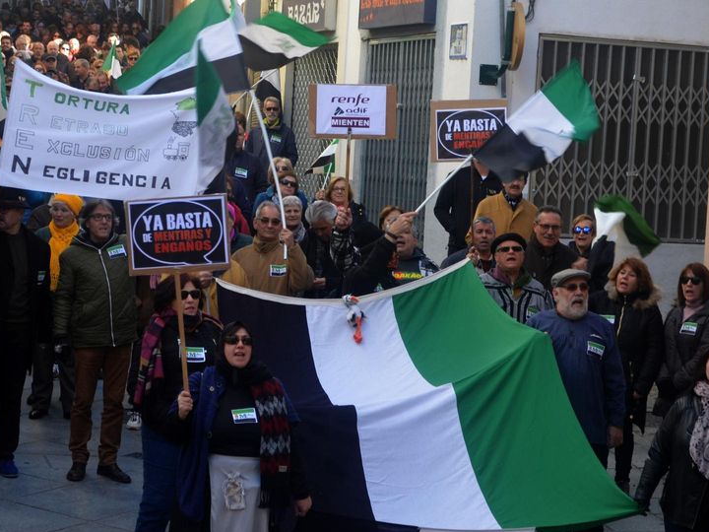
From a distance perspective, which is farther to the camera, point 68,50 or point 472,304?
point 68,50

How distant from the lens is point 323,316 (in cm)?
864

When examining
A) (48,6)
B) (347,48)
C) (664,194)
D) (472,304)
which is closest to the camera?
(472,304)

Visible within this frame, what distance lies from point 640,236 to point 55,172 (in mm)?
3998

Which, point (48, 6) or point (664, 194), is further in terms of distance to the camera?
point (48, 6)

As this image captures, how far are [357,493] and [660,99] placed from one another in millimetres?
9921

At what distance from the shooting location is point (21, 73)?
8719 mm

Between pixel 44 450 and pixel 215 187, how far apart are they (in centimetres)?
280

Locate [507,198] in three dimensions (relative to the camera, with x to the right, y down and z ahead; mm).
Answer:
(1297, -572, 12556)

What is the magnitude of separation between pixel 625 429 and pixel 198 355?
373cm

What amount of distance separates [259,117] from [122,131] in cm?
266

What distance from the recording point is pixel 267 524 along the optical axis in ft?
22.8

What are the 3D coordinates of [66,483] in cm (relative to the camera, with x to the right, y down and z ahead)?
(-193, 145, 984)

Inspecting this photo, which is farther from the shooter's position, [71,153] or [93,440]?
[93,440]

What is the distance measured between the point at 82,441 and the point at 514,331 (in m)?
3.17

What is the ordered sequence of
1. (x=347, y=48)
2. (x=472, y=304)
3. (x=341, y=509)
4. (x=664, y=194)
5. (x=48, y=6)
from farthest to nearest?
(x=48, y=6) → (x=347, y=48) → (x=664, y=194) → (x=472, y=304) → (x=341, y=509)

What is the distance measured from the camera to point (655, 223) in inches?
648

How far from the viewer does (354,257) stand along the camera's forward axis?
1177cm

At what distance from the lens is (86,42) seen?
3274cm

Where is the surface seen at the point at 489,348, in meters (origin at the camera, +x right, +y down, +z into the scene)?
(0.77, 0.47, 8.46)

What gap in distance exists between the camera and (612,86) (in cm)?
1627

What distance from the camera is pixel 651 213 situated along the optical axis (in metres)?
16.4

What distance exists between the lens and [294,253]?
10430 mm
